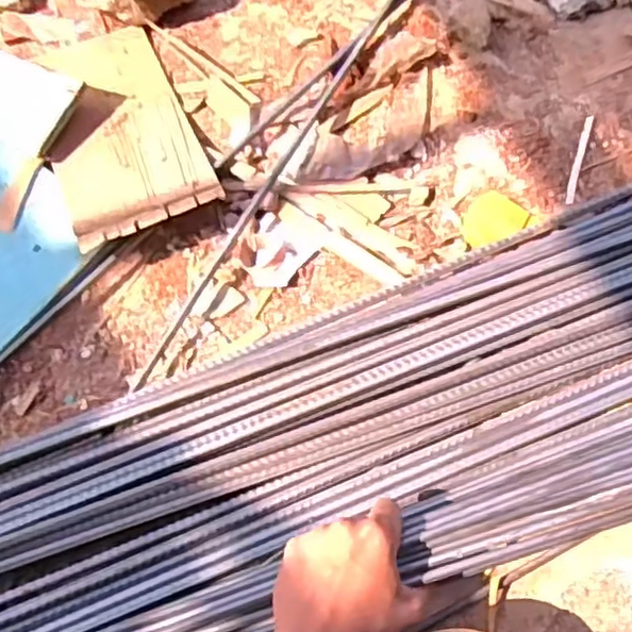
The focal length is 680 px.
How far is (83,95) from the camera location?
2.328 ft

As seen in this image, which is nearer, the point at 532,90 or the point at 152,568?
the point at 152,568

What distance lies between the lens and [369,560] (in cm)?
42.7

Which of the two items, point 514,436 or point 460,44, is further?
point 460,44

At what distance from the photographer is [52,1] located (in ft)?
2.529

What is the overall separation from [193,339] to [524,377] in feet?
0.961

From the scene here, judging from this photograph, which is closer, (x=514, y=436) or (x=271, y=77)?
(x=514, y=436)

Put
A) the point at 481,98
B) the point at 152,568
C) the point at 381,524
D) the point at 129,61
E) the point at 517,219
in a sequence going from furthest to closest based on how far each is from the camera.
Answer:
the point at 129,61, the point at 481,98, the point at 517,219, the point at 152,568, the point at 381,524

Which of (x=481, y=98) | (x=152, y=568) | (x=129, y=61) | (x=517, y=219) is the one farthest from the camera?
(x=129, y=61)

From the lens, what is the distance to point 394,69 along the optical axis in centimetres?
68.6

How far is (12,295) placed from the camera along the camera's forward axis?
2.152 feet

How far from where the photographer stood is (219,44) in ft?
2.415

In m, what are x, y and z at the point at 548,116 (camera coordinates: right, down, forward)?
(0.219, -0.183, 0.639)

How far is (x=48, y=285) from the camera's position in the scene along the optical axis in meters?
0.659

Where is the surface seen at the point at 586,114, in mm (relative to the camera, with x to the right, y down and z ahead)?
(255, -186, 638)

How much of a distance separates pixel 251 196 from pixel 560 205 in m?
0.284

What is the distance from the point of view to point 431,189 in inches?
25.36

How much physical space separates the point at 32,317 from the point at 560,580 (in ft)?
1.663

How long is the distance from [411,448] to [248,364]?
15.2 centimetres

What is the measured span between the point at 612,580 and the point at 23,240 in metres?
0.588

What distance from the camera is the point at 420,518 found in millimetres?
474

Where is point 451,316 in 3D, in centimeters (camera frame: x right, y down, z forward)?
(11.6, 0.2, 56.8)

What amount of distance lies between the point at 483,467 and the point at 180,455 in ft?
0.800
